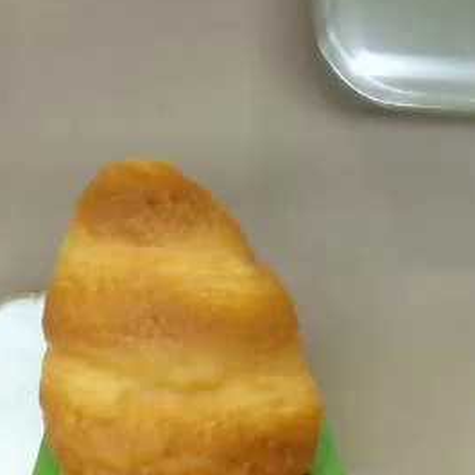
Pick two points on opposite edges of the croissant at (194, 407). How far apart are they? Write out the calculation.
Real size ≈ 5.0 cm
Edges: (42, 407), (319, 407)
Size in pixels = 319 - 42 = 277 px
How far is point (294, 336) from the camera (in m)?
0.117
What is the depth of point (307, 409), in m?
0.111
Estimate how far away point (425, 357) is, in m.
0.271
